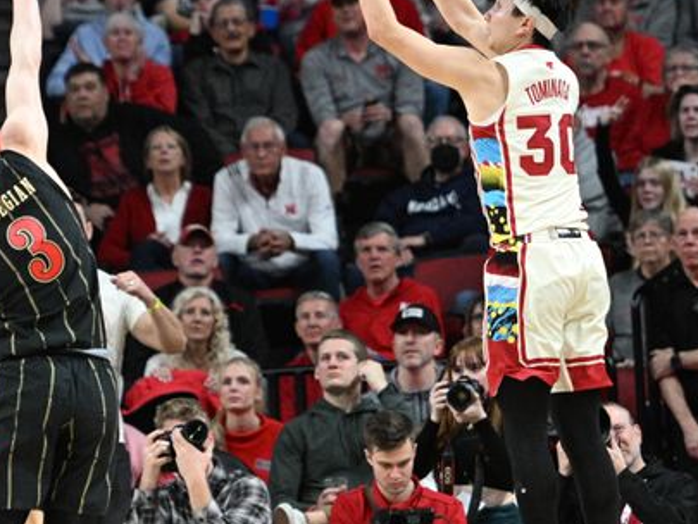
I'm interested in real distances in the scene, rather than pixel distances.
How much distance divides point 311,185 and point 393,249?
1.26 m

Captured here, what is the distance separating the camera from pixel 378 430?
1638 centimetres

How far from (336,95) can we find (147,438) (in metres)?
6.79

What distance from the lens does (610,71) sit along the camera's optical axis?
76.4 feet

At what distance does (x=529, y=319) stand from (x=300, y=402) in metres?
6.04

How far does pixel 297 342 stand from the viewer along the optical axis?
20895 millimetres

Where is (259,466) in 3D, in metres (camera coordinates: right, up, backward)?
(-0.45, -1.02, -18.26)

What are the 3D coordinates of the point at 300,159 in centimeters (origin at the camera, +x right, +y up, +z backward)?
(-29, 62, -2221)

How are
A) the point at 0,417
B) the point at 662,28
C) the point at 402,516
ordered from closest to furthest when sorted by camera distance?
the point at 0,417 → the point at 402,516 → the point at 662,28

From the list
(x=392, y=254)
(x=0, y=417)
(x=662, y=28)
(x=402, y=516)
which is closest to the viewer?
(x=0, y=417)

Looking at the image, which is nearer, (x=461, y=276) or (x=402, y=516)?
(x=402, y=516)

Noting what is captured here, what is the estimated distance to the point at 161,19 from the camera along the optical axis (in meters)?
24.4

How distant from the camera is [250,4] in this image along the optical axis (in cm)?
2451

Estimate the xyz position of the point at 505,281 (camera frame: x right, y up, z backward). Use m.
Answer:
(0.57, -0.07, -13.23)

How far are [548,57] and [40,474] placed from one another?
8.20ft

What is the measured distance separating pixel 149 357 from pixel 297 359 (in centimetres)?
88

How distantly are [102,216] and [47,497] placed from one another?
8.87 meters

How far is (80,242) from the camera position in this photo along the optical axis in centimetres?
1263

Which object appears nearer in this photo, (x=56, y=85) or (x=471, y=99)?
(x=471, y=99)

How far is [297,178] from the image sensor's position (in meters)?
21.4

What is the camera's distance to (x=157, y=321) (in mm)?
13948

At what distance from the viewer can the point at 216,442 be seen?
702 inches

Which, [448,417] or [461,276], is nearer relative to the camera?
[448,417]
